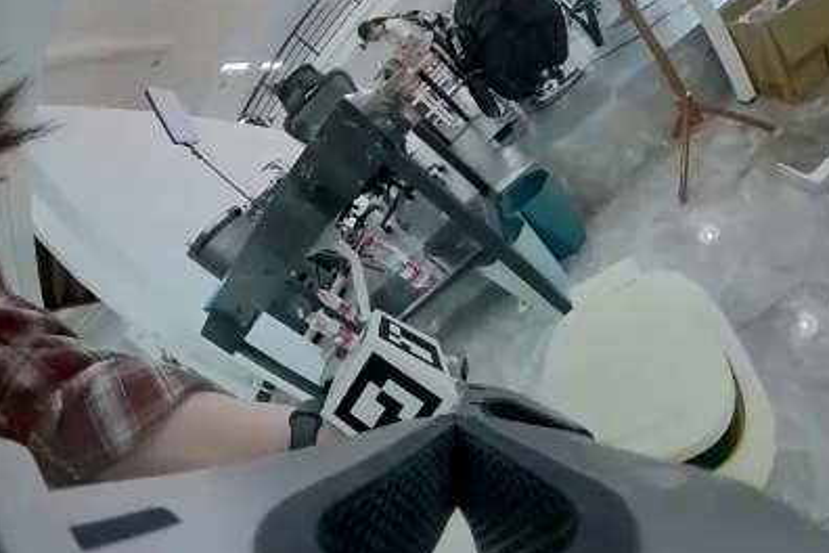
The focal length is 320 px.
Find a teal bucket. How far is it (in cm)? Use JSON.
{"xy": [570, 229], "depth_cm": 110.2}
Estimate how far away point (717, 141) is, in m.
0.887
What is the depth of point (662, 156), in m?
1.073
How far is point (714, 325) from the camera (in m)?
0.274
